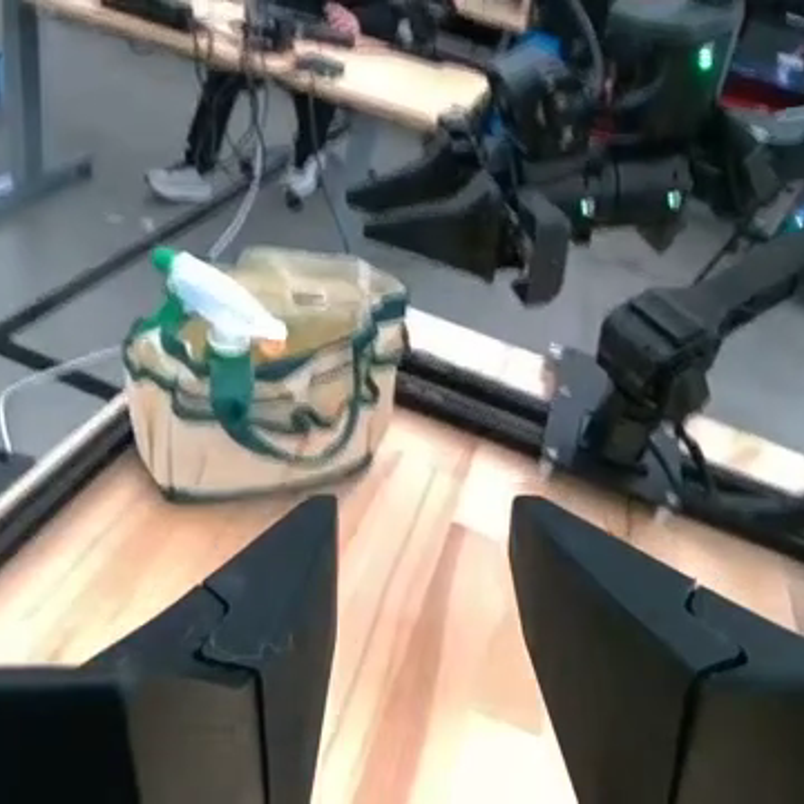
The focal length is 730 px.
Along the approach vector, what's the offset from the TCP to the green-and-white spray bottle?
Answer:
Roughly 13.9 inches.
